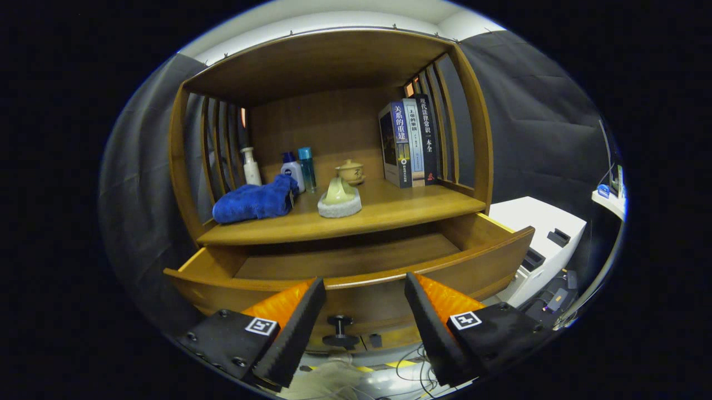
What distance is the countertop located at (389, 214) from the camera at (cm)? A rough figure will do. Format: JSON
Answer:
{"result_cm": 29}
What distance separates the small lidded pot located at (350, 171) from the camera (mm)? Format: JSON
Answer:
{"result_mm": 503}
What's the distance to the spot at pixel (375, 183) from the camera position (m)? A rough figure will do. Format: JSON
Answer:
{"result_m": 0.53}
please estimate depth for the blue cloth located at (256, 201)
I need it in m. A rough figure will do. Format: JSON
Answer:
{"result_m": 0.30}
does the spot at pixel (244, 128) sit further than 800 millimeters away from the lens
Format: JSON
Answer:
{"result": false}
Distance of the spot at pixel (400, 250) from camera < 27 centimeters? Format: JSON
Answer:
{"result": false}
